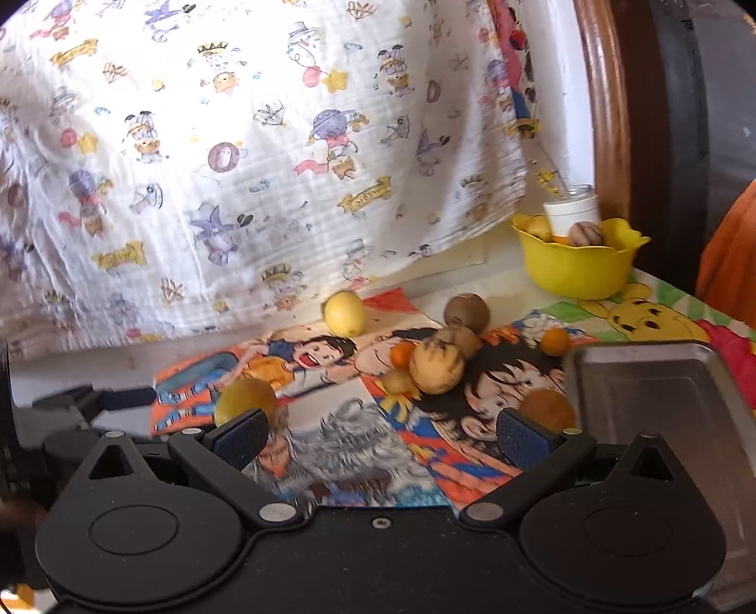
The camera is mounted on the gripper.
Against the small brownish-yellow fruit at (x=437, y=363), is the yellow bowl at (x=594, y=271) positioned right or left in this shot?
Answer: Right.
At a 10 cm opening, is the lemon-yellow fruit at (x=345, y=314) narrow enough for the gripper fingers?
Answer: Yes.
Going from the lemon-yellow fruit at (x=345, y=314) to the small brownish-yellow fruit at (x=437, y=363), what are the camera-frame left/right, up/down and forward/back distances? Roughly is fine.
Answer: Right by 10 cm, down by 5 cm and back by 11 cm.
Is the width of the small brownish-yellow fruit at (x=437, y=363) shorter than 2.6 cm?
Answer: No.
